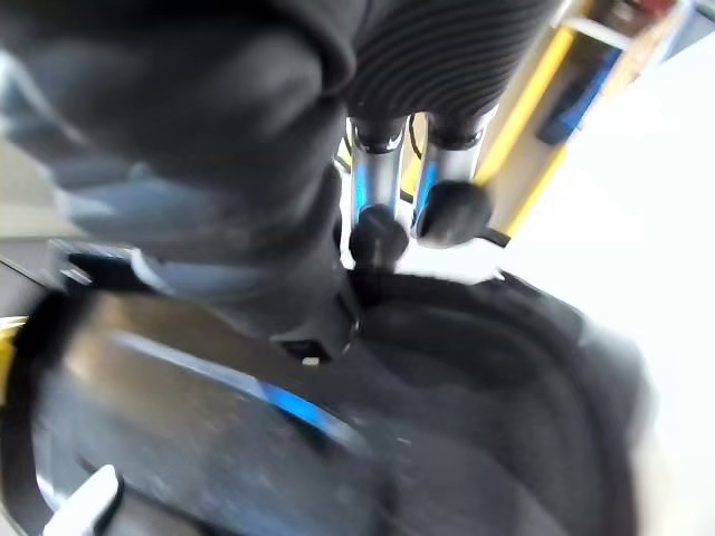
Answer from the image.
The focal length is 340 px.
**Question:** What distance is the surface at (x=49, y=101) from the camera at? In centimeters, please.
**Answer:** Roughly 4.3 centimeters from the viewpoint.

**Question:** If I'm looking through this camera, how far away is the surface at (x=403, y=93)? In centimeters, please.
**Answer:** Depth: 8.3 centimeters.

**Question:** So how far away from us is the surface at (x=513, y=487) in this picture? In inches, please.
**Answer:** I'd say 5.3 inches.

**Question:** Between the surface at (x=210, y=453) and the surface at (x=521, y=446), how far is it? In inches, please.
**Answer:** It's about 6.0 inches.

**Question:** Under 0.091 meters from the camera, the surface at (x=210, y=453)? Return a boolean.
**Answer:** false

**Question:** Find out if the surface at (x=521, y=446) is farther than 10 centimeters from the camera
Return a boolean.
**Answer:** true

